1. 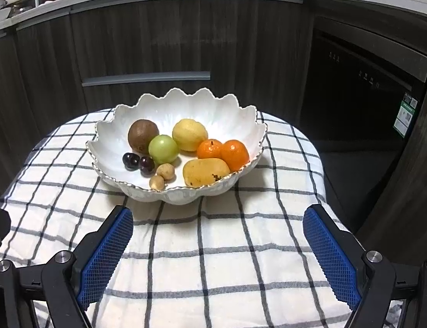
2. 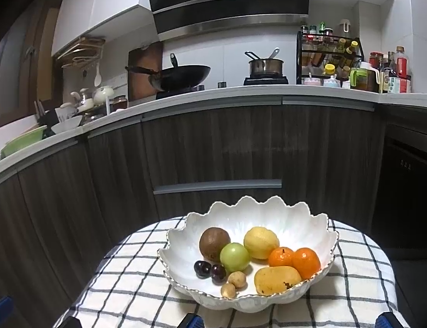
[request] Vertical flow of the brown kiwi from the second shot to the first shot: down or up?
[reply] Up.
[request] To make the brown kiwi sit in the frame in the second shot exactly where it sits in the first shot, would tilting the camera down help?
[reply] Yes.
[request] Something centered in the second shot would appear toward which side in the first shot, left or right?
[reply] Left.
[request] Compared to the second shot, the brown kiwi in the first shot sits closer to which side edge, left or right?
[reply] Left.
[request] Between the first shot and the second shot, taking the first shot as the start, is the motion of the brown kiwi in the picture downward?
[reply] Yes.
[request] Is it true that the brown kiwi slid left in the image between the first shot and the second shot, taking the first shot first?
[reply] No.
